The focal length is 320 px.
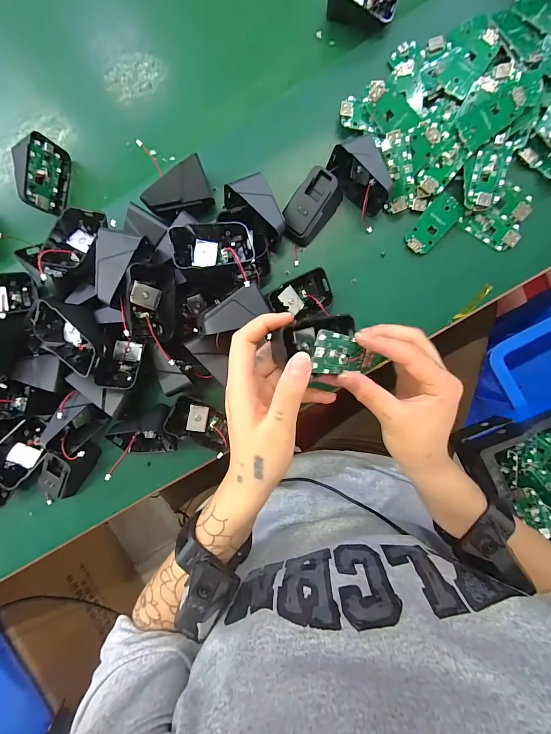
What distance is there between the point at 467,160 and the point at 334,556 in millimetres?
388

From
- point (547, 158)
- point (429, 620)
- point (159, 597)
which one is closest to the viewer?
point (429, 620)

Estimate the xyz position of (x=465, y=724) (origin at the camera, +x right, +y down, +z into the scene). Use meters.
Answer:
(0.092, 0.173, 0.156)

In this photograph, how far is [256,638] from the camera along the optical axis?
20.8 cm

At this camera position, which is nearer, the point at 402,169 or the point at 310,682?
the point at 310,682

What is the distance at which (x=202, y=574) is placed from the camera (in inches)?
9.60

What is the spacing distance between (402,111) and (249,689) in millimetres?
471

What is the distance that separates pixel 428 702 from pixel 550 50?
0.535m

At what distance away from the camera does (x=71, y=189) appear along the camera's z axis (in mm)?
360

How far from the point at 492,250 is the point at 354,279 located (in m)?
0.144

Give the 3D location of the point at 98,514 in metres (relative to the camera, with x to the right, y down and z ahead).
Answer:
(-0.205, 0.172, 0.374)

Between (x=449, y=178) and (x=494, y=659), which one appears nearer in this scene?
(x=494, y=659)

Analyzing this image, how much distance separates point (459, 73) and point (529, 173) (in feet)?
0.396

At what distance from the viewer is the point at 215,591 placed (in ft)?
0.775

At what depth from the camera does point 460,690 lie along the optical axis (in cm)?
17.3

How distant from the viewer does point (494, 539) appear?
25.0cm

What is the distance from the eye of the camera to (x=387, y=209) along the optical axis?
1.096 feet

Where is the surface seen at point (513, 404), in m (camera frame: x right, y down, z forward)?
(0.332, 0.053, 0.449)

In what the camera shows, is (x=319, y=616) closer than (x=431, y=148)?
Yes

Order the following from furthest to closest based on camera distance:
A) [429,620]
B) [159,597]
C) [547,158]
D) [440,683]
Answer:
[547,158] → [159,597] → [429,620] → [440,683]

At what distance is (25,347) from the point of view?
335mm

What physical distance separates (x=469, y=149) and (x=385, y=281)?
0.139 metres

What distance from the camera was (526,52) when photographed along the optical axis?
0.303m
